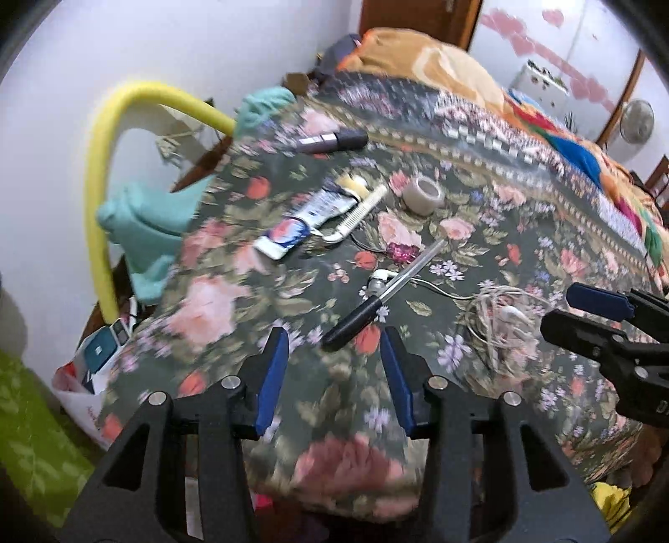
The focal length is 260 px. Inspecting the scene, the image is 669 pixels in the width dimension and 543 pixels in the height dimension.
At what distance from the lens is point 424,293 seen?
18.7 cm

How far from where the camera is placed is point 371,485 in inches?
4.11

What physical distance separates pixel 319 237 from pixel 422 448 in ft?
0.519

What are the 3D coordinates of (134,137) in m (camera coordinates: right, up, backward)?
(-0.580, 0.383, -0.497)

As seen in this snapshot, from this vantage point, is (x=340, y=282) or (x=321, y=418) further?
(x=340, y=282)

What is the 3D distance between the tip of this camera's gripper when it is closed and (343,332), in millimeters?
34

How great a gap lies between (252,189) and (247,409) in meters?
0.216

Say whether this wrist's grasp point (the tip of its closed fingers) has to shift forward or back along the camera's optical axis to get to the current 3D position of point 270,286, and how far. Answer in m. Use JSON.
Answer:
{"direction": "forward", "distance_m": 0.043}

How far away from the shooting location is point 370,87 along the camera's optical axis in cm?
33.2

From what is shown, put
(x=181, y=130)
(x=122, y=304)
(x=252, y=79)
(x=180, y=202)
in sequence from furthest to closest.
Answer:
1. (x=252, y=79)
2. (x=181, y=130)
3. (x=122, y=304)
4. (x=180, y=202)

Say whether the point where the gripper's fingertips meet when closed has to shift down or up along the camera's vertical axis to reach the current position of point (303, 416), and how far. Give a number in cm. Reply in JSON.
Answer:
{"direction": "down", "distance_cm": 5.2}

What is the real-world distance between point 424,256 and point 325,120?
0.697ft

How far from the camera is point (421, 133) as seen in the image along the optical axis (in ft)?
1.060

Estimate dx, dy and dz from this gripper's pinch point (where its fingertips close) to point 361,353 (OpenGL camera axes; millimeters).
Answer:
(17, -20, -31)

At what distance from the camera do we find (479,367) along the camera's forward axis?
0.144 metres

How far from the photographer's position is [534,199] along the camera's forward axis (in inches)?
10.98

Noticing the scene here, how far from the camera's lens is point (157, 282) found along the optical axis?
1.773 feet

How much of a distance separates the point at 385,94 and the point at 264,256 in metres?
0.332

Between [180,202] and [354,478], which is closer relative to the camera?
[354,478]

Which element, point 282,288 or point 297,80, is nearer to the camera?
point 282,288

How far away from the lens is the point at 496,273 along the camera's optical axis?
0.630 feet

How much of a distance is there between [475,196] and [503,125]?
193 mm

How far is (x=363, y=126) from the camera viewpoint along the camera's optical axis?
318 millimetres

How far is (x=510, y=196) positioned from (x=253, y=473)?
389 millimetres

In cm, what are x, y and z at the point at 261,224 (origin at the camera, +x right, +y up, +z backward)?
(-5.9, 3.6, -19.9)

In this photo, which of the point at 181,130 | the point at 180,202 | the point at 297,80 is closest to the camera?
the point at 180,202

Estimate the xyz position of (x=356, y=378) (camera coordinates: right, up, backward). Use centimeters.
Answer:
(1.4, -6.8, -15.0)
